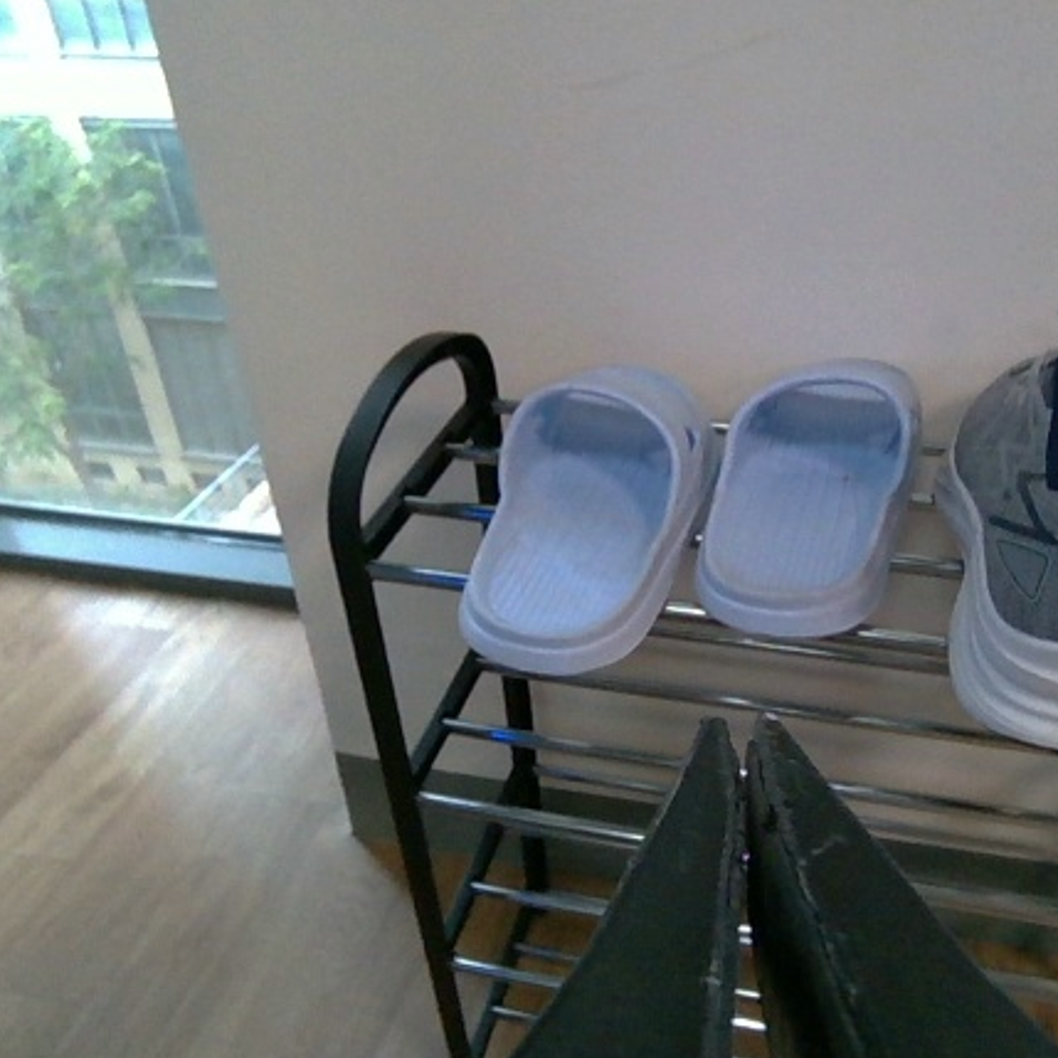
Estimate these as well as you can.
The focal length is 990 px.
Query: The slipper located at (822, 445) — depth? Reply in plain English.
Result: The slipper located at (822, 445) sits about 48.9cm away.
Query: Could you tell me the width of the slipper located at (822, 445)? Reply in plain English.
Result: 8.5cm or so.
